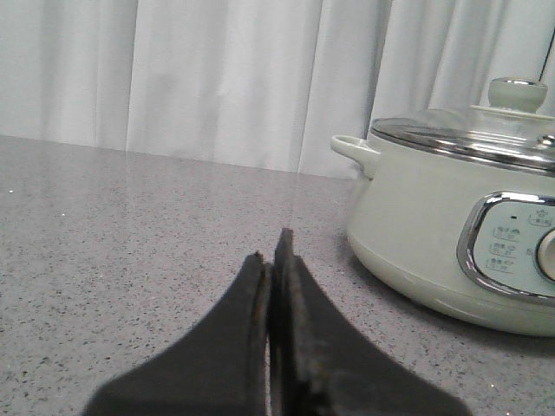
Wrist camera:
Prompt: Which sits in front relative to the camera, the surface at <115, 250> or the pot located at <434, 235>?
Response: the pot located at <434, 235>

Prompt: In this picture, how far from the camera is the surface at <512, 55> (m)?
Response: 0.742 m

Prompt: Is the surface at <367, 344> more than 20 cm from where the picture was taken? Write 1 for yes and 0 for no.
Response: 0

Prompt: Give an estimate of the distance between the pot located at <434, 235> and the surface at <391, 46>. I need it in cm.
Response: 49.2 cm

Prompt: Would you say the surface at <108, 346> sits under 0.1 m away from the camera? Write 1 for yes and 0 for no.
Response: 0

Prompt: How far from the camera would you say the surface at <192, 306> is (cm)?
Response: 31.4 cm

